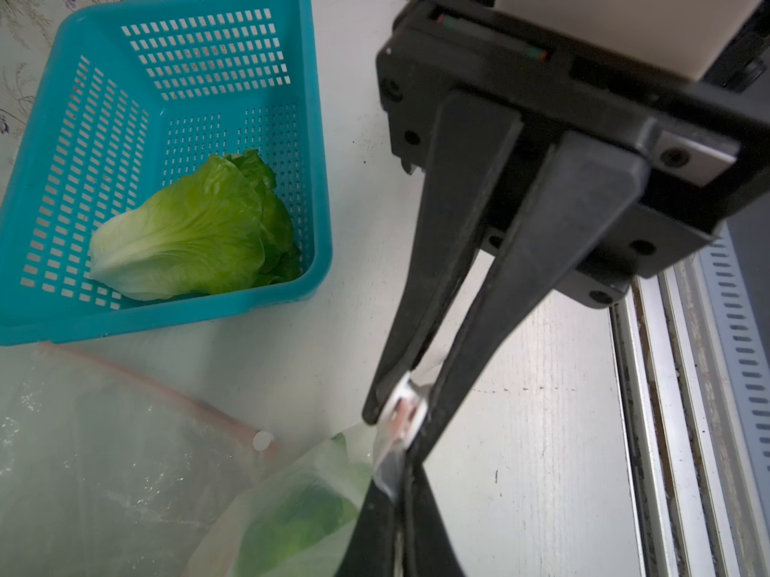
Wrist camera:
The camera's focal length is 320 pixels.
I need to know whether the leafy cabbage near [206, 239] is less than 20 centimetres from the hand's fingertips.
No
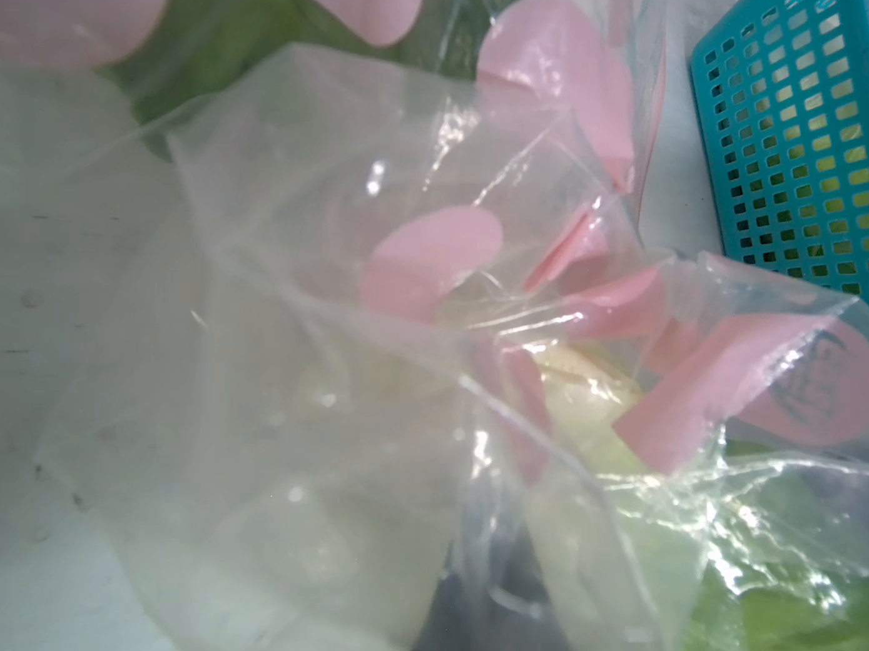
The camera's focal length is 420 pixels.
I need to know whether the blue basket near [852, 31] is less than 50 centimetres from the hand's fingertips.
Yes
